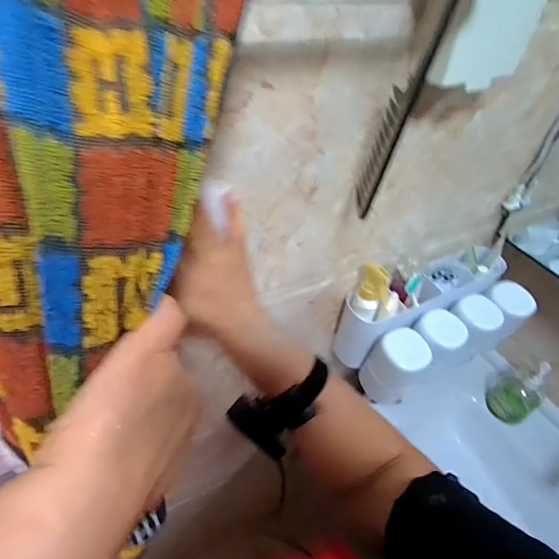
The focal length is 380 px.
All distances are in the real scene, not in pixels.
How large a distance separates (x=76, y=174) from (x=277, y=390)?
0.281 meters

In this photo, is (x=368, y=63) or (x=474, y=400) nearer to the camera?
(x=368, y=63)

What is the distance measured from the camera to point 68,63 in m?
0.163

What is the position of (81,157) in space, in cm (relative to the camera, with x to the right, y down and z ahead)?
(-9.0, -5.5, 17.3)

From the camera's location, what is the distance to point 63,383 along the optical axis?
18.7 cm

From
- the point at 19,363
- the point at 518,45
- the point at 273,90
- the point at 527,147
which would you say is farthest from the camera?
the point at 527,147

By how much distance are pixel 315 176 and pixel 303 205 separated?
0.116 feet

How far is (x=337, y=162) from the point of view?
39.3 cm

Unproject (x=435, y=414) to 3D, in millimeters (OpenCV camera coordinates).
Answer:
(329, 286, 801)

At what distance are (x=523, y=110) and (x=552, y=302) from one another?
0.378 meters

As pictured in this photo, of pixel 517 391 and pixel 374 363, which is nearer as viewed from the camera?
pixel 374 363

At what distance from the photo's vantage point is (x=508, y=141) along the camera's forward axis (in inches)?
19.82

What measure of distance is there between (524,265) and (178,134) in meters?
0.732

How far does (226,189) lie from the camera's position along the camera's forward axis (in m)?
0.343

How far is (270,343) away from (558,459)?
62.0 cm

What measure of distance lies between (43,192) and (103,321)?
2.52 inches

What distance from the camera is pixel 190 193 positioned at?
7.78 inches

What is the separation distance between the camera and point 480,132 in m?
0.467

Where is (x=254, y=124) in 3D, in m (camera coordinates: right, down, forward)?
(-0.021, -0.131, 0.320)

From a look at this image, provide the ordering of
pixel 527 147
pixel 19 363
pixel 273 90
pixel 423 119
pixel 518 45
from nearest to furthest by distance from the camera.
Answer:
pixel 19 363 < pixel 273 90 < pixel 518 45 < pixel 423 119 < pixel 527 147

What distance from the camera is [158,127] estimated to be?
179mm

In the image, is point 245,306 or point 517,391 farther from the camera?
point 517,391

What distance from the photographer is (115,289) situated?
18.5 centimetres
